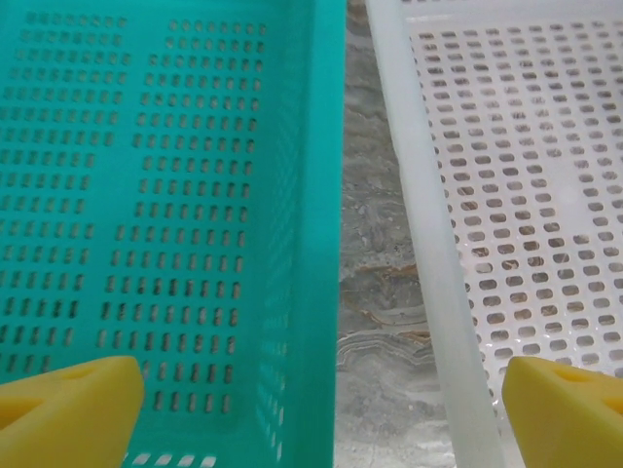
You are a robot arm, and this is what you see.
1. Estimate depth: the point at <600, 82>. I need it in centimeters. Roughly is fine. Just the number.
26
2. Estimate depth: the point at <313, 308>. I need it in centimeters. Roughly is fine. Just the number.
12
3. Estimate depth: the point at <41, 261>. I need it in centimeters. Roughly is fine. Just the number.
22
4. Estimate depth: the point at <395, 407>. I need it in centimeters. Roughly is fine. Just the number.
21
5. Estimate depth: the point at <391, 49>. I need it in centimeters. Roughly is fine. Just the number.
26
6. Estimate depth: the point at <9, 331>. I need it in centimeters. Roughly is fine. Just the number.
21
